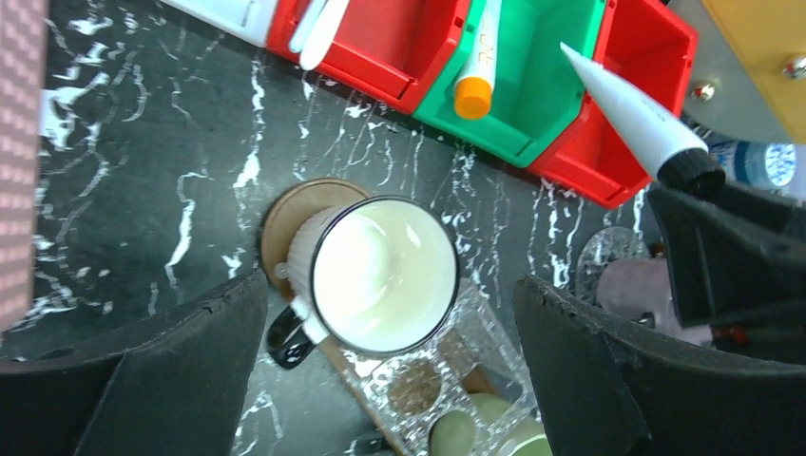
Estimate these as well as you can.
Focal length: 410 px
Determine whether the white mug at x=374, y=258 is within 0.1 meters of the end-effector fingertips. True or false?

false

